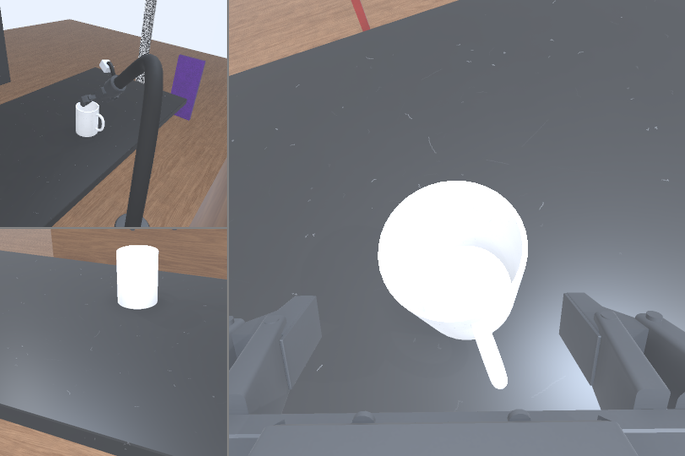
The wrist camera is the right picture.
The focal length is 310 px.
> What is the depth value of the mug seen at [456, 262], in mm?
It's about 283 millimeters away.
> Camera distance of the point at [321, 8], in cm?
Looks like 203.5 centimeters.
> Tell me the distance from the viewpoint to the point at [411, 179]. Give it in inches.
Somewhere near 13.0 inches.
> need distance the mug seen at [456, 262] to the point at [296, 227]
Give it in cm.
Looks like 17.9 centimeters.
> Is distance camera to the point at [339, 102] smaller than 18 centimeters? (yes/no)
no
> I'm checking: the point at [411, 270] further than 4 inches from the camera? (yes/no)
yes
